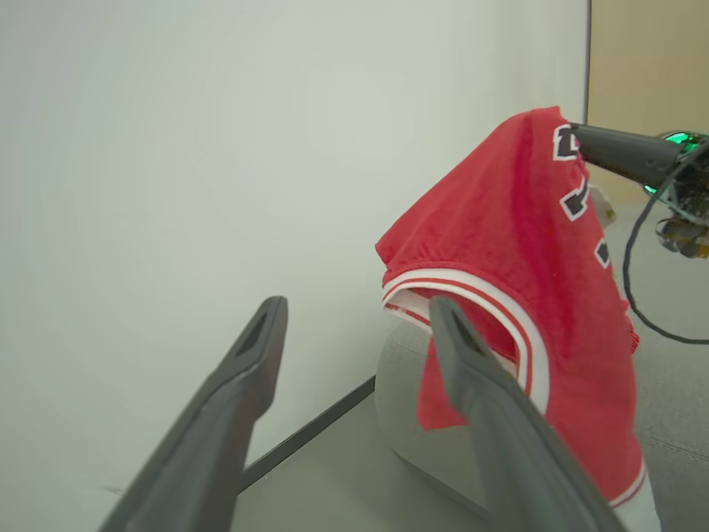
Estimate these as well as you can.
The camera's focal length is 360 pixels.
**Straight-line distance, the seat at pixel (706, 414) to the point at (66, 441)?
[A] 1.478 metres
[B] 0.862 metres**
[B]

**Straight-line distance, the point at (654, 307) to the point at (66, 361)?
[A] 0.924 metres
[B] 1.515 metres
[C] 0.343 metres
[D] 0.563 metres**
[A]

**Straight-line distance, the point at (351, 119) to the point at (99, 508)?
[A] 1.251 metres
[B] 2.476 metres
[C] 1.760 metres
[D] 0.889 metres**
[D]

**Straight-line distance, the point at (53, 151) to the point at (131, 246)?
[A] 0.164 metres
[B] 0.034 metres
[C] 0.075 metres
[D] 0.016 metres**
[A]

**Work out how far the seat at pixel (706, 414) is from the camera's viewpoint.
[A] 0.174 metres
[B] 0.344 metres
[C] 0.245 metres
[D] 0.484 metres**
[B]

